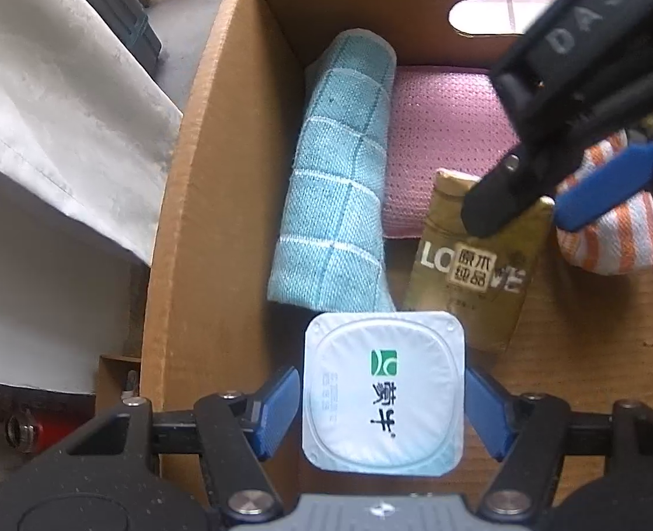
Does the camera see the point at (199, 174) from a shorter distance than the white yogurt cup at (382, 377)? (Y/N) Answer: N
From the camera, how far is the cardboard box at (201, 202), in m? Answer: 0.153 m
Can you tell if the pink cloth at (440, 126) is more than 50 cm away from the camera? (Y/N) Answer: N
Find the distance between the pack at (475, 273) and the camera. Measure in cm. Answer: 17.4 cm
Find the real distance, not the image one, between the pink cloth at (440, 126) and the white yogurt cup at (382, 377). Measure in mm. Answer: 143 mm
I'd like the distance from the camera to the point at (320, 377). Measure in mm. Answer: 135 mm
